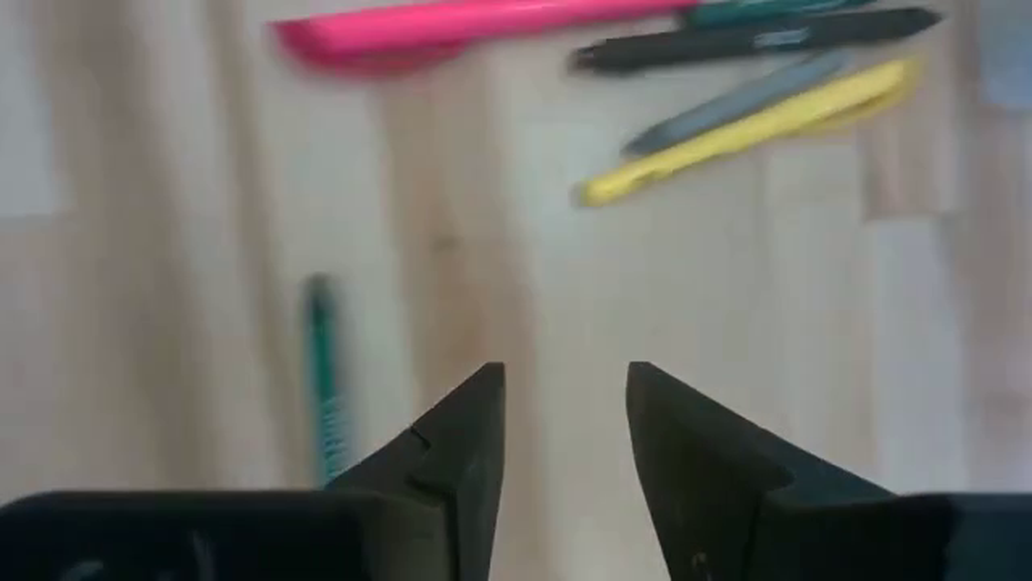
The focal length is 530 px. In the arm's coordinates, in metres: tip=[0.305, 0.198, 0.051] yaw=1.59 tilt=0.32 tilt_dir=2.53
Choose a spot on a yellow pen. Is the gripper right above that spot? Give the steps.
Yellow pen: at (752, 125)
Going straight down, the gripper lands at: (512, 330)
Offset right in the picture ≈ 0.083 m
Offset up in the picture ≈ 0.069 m
Picture right, in the arm's axes = (cos(yaw), sin(yaw)) = (cos(1.59), sin(1.59)) = (-0.019, 1.000)
Picture up, in the arm's axes = (-sin(yaw), cos(yaw)) = (-1.000, -0.019)
Move = offset right · picture right + offset up · picture up = 0.083 · (-0.019, 1.000) + 0.069 · (-1.000, -0.019) = (-0.071, 0.082) m
New position = tip + move = (0.305, 0.198) + (-0.071, 0.082) = (0.234, 0.280) m
Length of the move = √((-0.071)² + 0.082²) = 0.108 m
Lined up (within 0.02 m)? 0.108 ≥ 0.02, so no
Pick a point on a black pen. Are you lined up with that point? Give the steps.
Black pen: at (760, 39)
Going straight down, the gripper lands at: (512, 330)
Offset right in the picture ≈ 0.087 m
Offset up in the picture ≈ 0.099 m
Picture right, in the arm's axes = (cos(yaw), sin(yaw)) = (cos(1.59), sin(1.59)) = (-0.019, 1.000)
Picture up, in the arm's axes = (-sin(yaw), cos(yaw)) = (-1.000, -0.019)
Move = offset right · picture right + offset up · picture up = 0.087 · (-0.019, 1.000) + 0.099 · (-1.000, -0.019) = (-0.101, 0.085) m
New position = tip + move = (0.305, 0.198) + (-0.101, 0.085) = (0.204, 0.283) m
Length of the move = √((-0.101)² + 0.085²) = 0.132 m
Lined up (within 0.02 m)? 0.132 ≥ 0.02, so no
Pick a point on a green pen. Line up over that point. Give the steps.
Green pen: at (324, 380)
Going straight down, the gripper lands at: (512, 330)
Offset right in the picture ≈ -0.059 m
Offset up in the picture ≈ -0.013 m
Picture right, in the arm's axes = (cos(yaw), sin(yaw)) = (cos(1.59), sin(1.59)) = (-0.019, 1.000)
Picture up, in the arm's axes = (-sin(yaw), cos(yaw)) = (-1.000, -0.019)
Move = offset right · picture right + offset up · picture up = -0.059 · (-0.019, 1.000) + (-0.013) · (-1.000, -0.019) = (0.014, -0.059) m
New position = tip + move = (0.305, 0.198) + (0.014, -0.059) = (0.319, 0.139) m
Length of the move = √(0.014² + (-0.059)²) = 0.061 m
Lined up already (within 0.02 m)? 0.061 ≥ 0.02, so no
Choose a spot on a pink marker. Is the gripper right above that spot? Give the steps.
Pink marker: at (470, 26)
Going straight down, the gripper lands at: (512, 330)
Offset right in the picture ≈ -0.013 m
Offset up in the picture ≈ 0.094 m
Picture right, in the arm's axes = (cos(yaw), sin(yaw)) = (cos(1.59), sin(1.59)) = (-0.019, 1.000)
Picture up, in the arm's axes = (-sin(yaw), cos(yaw)) = (-1.000, -0.019)
Move = offset right · picture right + offset up · picture up = -0.013 · (-0.019, 1.000) + 0.094 · (-1.000, -0.019) = (-0.094, -0.015) m
New position = tip + move = (0.305, 0.198) + (-0.094, -0.015) = (0.211, 0.183) m
Length of the move = √((-0.094)² + (-0.015)²) = 0.095 m
Lined up (within 0.02 m)? 0.095 ≥ 0.02, so no
